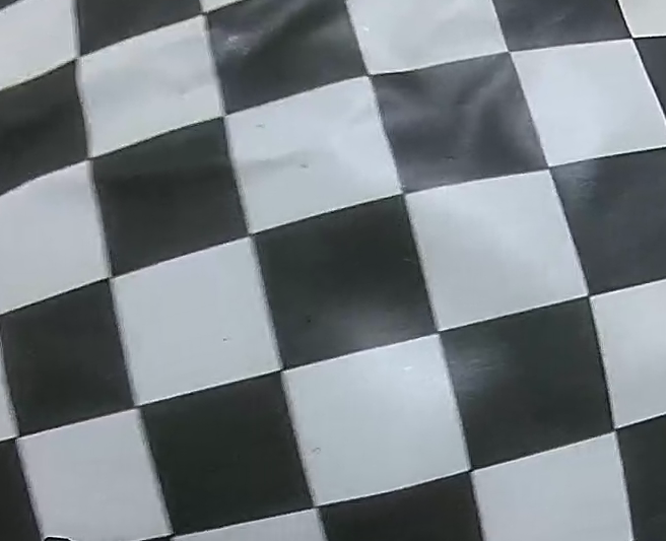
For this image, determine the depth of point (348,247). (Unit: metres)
roughly 0.17 m
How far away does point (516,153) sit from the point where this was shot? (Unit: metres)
roughly 0.18 m
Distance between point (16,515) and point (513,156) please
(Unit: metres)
roughly 0.19 m
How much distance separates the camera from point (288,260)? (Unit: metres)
roughly 0.18 m
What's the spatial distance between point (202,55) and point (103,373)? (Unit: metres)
roughly 0.10 m
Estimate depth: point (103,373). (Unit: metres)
roughly 0.17 m
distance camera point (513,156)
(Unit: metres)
roughly 0.18 m
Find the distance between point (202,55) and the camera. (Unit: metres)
roughly 0.19 m
